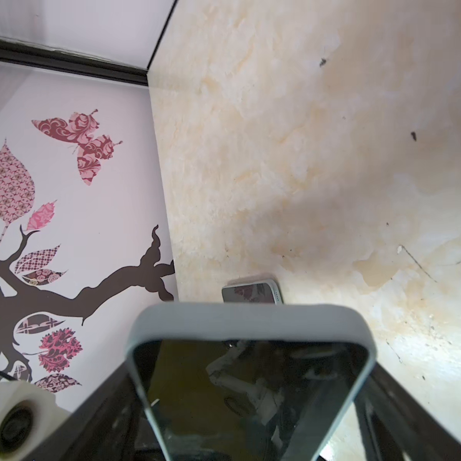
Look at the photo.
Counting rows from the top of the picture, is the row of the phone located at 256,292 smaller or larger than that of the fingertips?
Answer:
Smaller.
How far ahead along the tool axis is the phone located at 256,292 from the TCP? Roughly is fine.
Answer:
9 inches.
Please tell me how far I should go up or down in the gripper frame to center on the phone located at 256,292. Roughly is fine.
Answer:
6 inches down.
